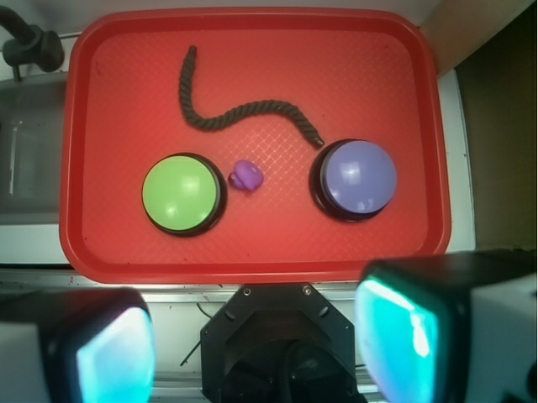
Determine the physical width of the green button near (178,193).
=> It measures about 2.9 inches.
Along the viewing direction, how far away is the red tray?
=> Depth: 12.3 inches.
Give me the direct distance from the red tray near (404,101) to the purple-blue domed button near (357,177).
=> My estimate is 5.1 inches.
